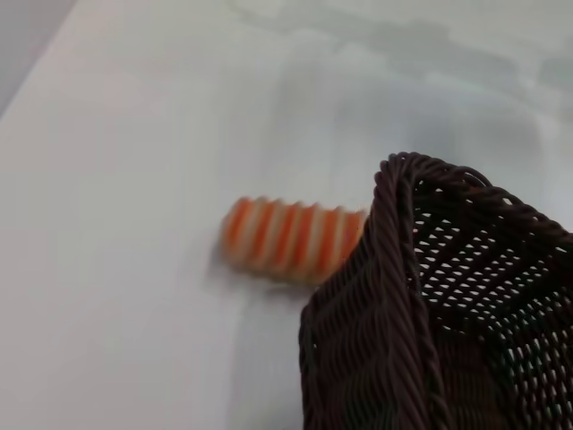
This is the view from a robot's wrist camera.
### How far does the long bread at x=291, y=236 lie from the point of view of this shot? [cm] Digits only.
44.2

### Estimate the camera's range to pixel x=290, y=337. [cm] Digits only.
42.1

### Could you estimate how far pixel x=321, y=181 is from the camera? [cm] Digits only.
52.3

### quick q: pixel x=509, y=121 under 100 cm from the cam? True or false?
True

